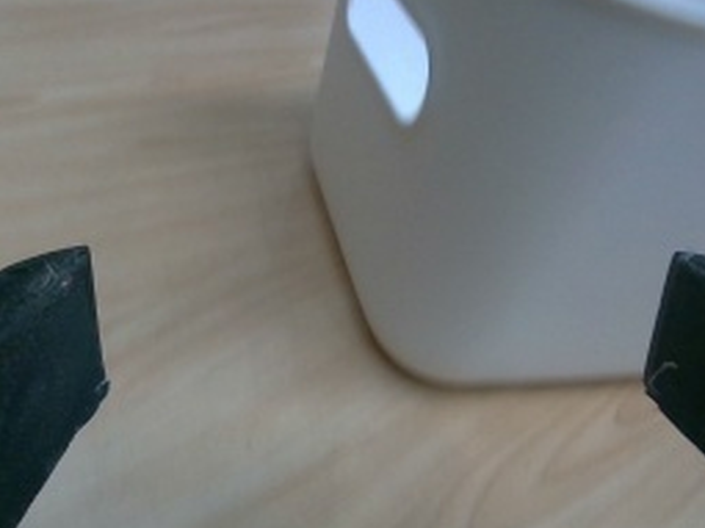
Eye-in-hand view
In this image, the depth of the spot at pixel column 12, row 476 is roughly 7 cm.
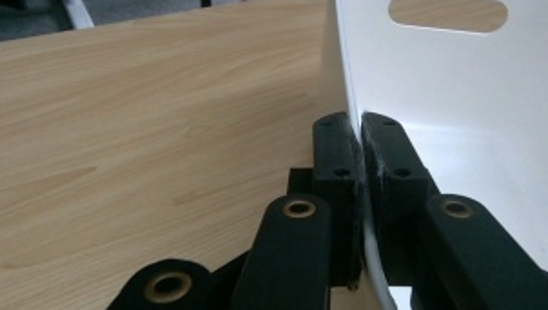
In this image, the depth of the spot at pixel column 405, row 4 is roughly 50 cm.
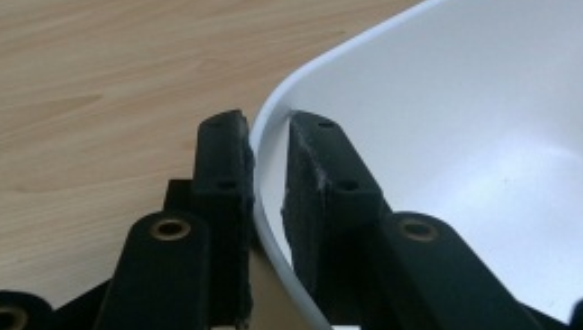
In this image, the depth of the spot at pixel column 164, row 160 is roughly 26 cm.
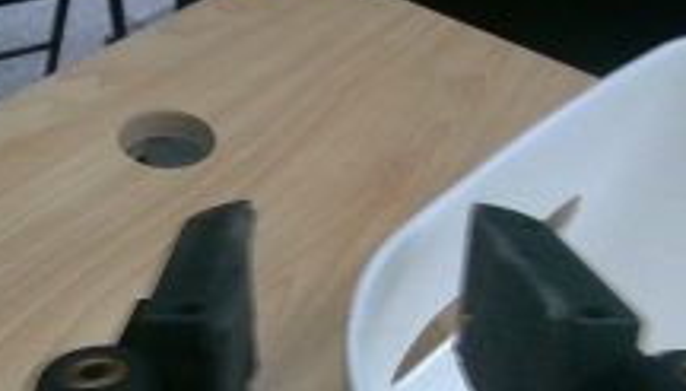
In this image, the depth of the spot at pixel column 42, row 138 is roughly 34 cm.
